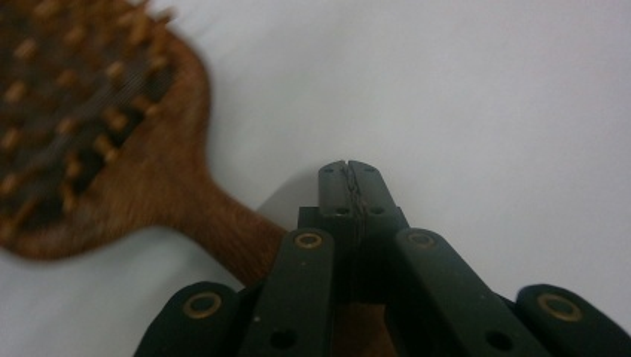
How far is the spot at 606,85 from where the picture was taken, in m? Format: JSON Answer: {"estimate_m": 0.128}
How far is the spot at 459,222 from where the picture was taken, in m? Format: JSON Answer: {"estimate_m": 0.116}
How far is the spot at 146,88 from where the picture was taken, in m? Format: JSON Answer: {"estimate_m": 0.100}
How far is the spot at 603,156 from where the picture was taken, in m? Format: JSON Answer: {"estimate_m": 0.124}
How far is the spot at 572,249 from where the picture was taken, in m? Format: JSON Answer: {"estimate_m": 0.117}
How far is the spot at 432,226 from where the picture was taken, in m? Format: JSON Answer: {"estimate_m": 0.115}
